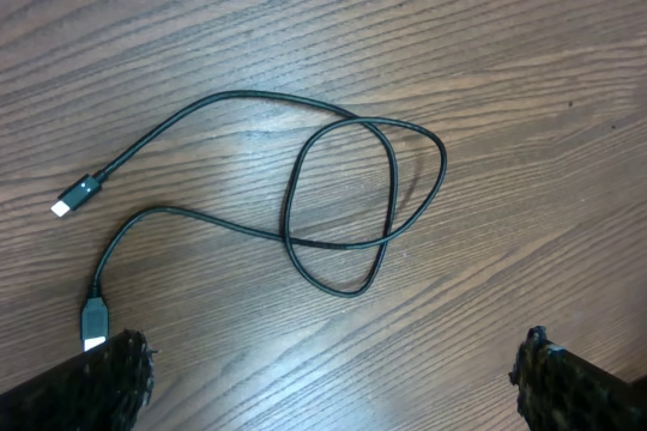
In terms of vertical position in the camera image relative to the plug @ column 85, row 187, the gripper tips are further down.
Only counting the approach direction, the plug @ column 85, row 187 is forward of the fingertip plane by 156 mm.
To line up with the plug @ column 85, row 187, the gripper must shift left.
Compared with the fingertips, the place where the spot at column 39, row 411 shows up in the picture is lower.
